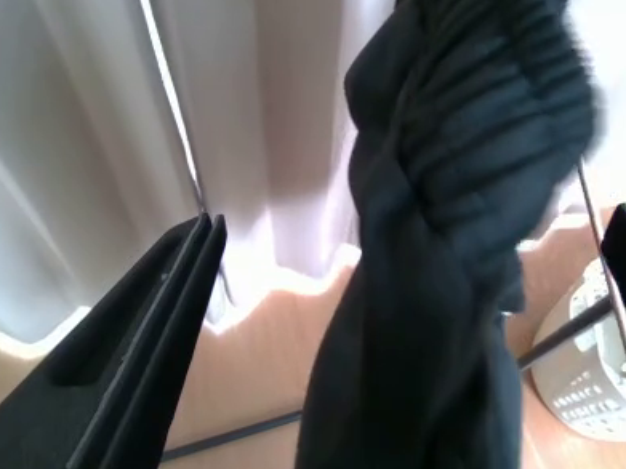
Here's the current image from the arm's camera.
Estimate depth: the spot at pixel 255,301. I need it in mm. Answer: 1315 mm or so.
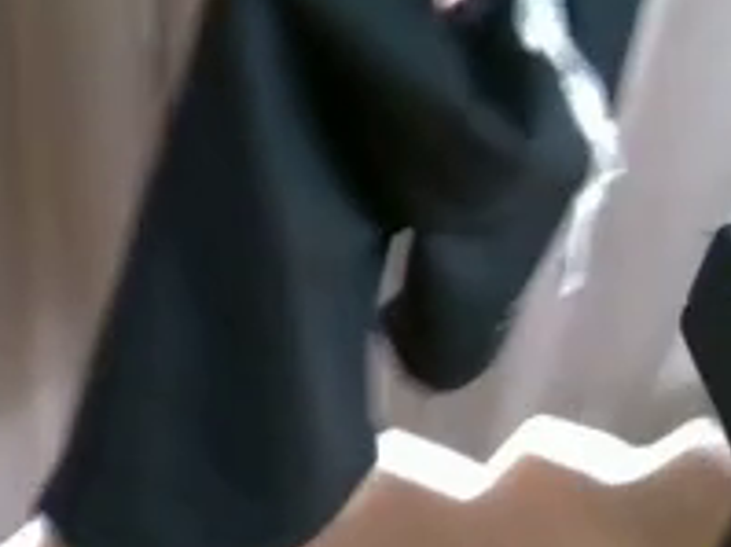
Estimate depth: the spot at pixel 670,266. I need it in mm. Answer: 1365 mm or so.
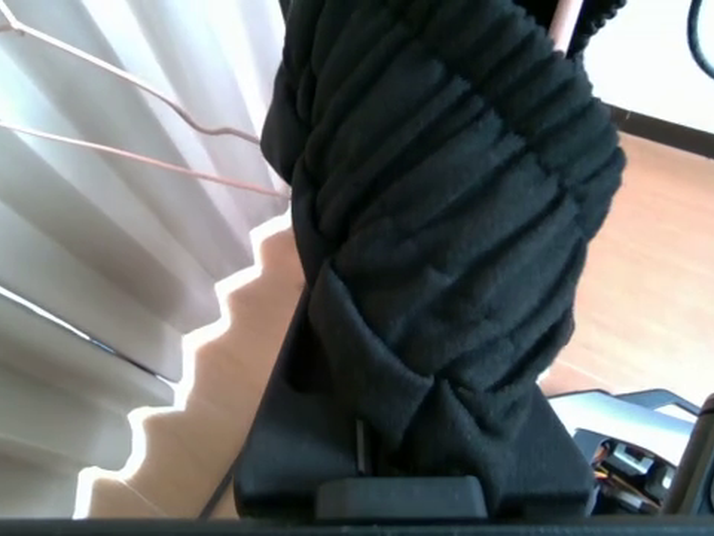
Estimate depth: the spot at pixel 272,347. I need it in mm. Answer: 1427 mm or so.
